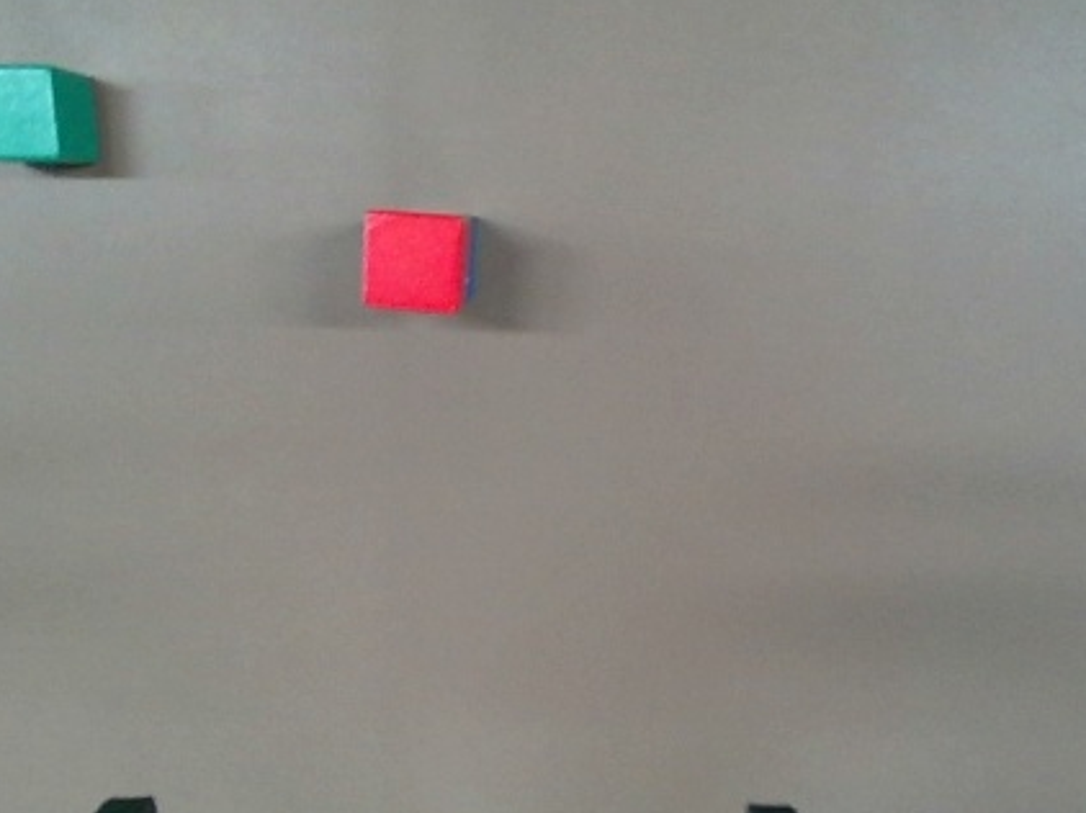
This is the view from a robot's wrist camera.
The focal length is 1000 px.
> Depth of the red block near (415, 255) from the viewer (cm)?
Approx. 52.6 centimetres
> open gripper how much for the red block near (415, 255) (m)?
Approx. 0.059 metres
